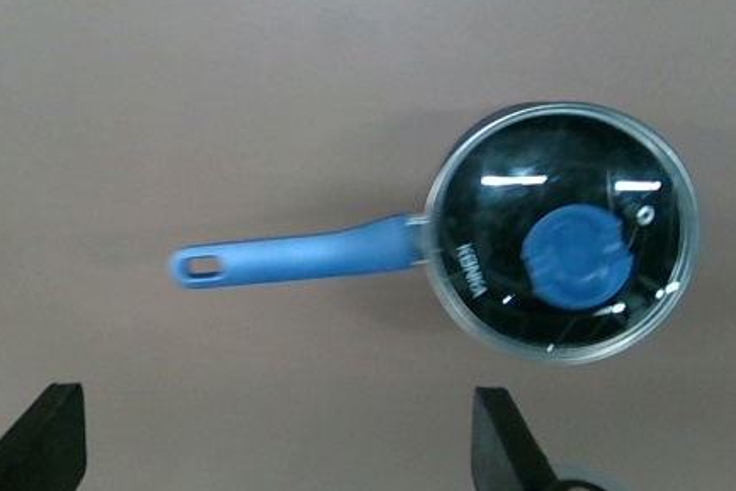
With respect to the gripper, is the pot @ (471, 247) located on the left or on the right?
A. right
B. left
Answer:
A
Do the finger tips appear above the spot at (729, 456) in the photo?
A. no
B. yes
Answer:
B
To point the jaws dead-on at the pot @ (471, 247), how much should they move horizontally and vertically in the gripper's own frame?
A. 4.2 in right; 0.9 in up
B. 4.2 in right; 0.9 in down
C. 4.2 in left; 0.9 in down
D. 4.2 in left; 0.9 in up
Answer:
B
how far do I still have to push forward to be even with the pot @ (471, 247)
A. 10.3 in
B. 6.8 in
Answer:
A
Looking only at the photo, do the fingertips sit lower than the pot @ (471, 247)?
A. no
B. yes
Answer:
B
